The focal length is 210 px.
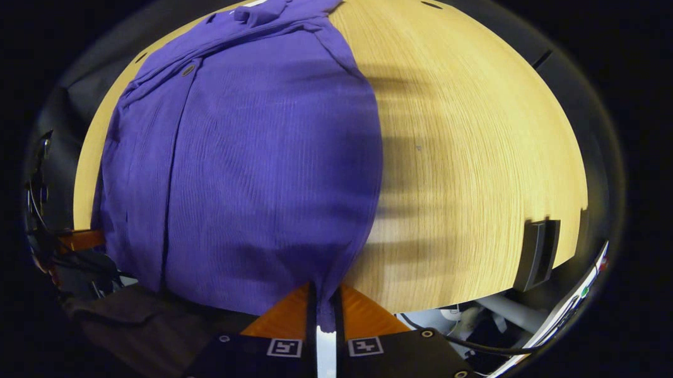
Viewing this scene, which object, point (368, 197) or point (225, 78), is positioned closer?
point (368, 197)

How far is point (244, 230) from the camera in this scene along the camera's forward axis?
0.417ft

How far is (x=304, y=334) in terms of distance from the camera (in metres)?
0.07

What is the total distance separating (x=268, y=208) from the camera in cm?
13.0

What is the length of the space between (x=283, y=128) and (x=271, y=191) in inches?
2.13

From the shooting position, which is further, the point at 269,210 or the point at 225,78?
the point at 225,78

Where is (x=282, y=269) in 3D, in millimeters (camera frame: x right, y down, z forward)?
(-36, 62, 124)

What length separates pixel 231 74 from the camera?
153 mm

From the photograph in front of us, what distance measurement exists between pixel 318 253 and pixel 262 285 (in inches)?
2.01

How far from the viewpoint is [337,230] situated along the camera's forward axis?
12.7cm

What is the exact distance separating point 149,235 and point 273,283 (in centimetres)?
13.1

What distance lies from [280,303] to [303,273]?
3.0 cm

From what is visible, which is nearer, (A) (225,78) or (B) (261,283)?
(B) (261,283)

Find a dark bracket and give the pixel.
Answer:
(536, 252)

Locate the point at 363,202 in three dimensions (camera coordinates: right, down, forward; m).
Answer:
(0.018, 0.010, 0.131)

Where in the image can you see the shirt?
(253, 157)

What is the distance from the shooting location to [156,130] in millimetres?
143

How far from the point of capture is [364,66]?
157 mm

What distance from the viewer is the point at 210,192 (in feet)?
0.43
